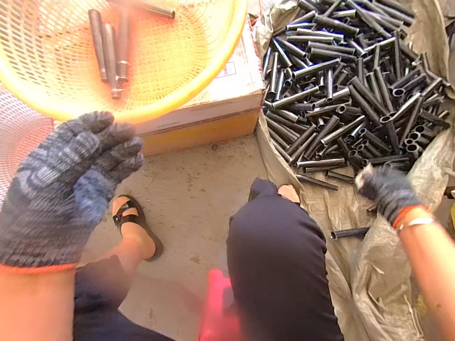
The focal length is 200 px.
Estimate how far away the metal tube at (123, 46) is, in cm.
41.1
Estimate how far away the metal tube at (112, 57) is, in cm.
40.6
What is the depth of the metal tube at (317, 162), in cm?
65.1
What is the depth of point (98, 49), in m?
0.400
